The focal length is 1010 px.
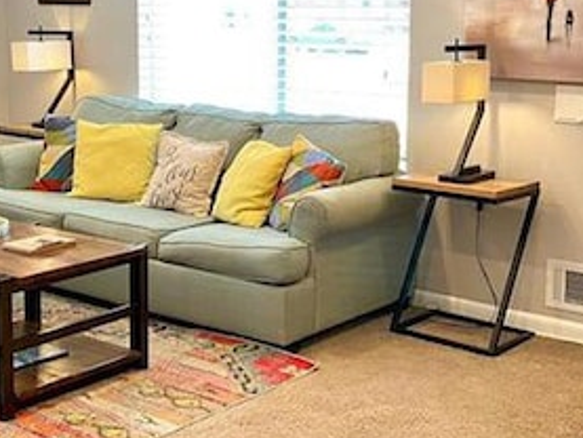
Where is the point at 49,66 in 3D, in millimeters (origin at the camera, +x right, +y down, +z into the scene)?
(-1356, -856, 5644)

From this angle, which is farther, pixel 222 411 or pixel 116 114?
pixel 116 114

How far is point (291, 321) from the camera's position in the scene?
12.9ft

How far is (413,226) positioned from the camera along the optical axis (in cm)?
455

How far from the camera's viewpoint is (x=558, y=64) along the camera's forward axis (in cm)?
402

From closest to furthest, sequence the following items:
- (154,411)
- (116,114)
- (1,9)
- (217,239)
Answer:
(154,411), (217,239), (116,114), (1,9)

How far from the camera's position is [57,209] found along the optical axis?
4564mm

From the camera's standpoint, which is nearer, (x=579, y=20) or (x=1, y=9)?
(x=579, y=20)

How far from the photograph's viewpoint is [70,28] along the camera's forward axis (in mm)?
5879

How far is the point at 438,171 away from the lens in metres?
4.45

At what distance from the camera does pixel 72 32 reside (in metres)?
5.86

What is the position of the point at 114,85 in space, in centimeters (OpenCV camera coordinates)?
(-100, -76, 571)

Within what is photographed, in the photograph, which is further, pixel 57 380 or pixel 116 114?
pixel 116 114

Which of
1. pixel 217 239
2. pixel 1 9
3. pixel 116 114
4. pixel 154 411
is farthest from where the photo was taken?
pixel 1 9

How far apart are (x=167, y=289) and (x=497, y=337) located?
1351 mm

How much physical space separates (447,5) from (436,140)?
59 centimetres

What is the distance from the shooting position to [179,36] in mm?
5394

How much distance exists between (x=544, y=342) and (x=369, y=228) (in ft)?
2.79

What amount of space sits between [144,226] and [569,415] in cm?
188

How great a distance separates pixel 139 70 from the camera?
5581 millimetres

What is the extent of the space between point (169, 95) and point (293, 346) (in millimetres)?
2012

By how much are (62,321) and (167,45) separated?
5.99ft

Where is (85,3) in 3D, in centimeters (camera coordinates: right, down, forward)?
(-118, -124, 575)
